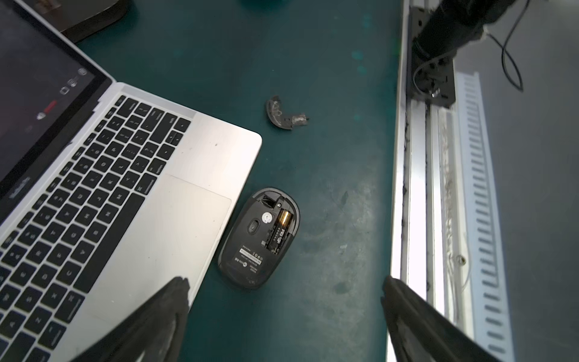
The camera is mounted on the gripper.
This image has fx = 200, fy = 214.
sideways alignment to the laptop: Left: 18.3 cm
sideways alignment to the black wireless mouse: Left: 2.3 cm
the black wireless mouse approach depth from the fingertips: 9.0 cm
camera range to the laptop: 23.1 cm
